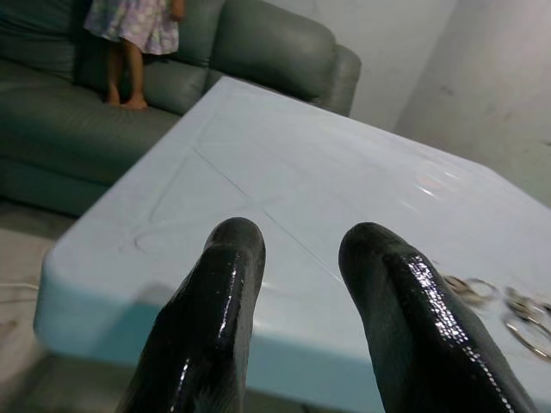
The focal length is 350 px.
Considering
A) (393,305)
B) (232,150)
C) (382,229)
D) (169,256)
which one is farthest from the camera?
(232,150)

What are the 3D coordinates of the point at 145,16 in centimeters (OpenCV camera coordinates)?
(-50.1, -70.7, 130.2)

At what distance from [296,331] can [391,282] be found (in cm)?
11.9

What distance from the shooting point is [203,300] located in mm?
63

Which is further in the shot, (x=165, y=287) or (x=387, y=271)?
(x=165, y=287)

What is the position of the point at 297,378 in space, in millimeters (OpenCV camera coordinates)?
(9, 89, 180)

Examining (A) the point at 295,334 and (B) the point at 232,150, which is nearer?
(A) the point at 295,334

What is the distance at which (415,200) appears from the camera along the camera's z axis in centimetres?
46.6

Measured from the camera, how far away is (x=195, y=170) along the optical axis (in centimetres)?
31.5

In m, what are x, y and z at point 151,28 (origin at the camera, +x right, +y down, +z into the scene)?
(-0.493, -0.686, 1.349)

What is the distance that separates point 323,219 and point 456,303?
9.74 inches

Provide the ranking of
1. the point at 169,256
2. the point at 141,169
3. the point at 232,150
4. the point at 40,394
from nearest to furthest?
the point at 169,256 < the point at 141,169 < the point at 232,150 < the point at 40,394

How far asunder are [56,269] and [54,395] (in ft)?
2.896

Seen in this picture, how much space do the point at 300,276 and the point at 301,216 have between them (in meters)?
0.089

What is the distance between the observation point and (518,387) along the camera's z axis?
5.5 cm

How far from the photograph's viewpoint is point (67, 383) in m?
0.837

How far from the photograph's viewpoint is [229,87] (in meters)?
0.710

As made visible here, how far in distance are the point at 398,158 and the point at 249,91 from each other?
33.7 centimetres

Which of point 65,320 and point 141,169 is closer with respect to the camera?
point 65,320

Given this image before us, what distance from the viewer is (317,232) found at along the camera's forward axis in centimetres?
28.6

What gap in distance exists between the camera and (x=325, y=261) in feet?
0.821

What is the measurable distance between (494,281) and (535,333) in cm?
6.4

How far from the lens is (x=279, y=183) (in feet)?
1.169
